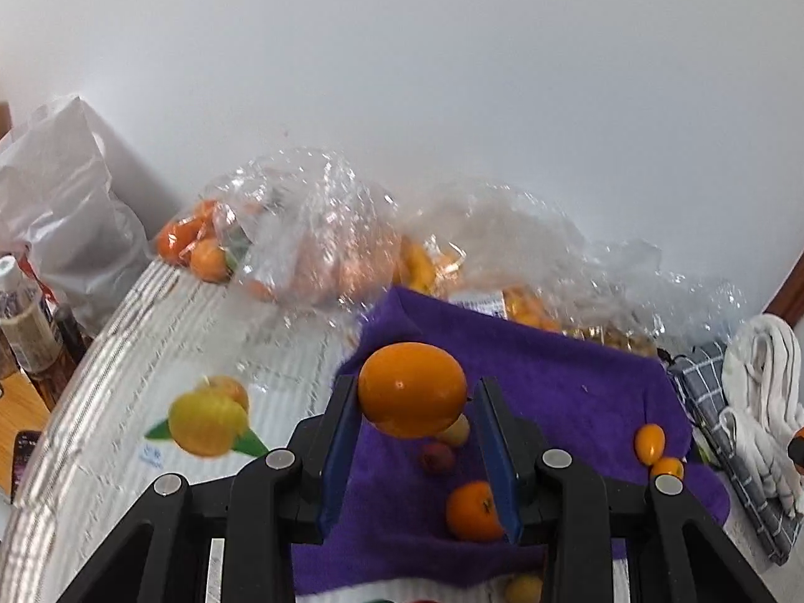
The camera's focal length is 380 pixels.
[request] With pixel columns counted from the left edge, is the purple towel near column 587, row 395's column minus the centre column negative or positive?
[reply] positive
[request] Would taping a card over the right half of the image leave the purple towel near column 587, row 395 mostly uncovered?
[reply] no
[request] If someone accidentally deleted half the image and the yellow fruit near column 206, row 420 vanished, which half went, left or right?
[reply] left
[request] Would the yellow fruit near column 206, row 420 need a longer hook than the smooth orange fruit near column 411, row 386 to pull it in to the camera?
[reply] yes
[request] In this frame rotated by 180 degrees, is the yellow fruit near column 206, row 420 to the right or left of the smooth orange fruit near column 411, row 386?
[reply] right
